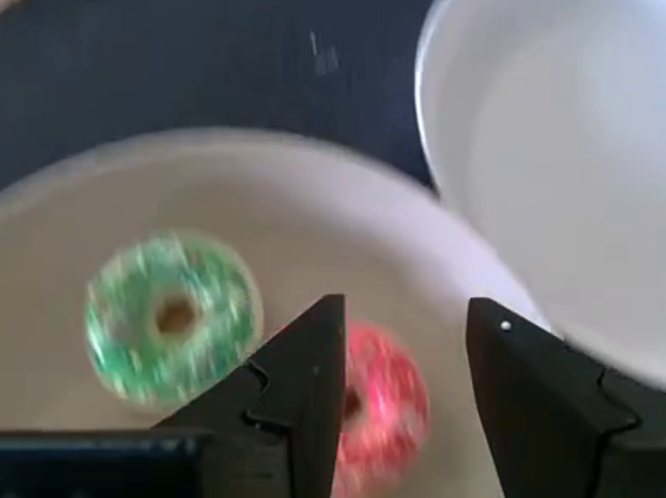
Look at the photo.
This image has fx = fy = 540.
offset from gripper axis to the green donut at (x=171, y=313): Left: 6.9 centimeters, then down: 2.3 centimeters.
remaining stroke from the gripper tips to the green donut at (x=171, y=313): 4.6 centimeters.
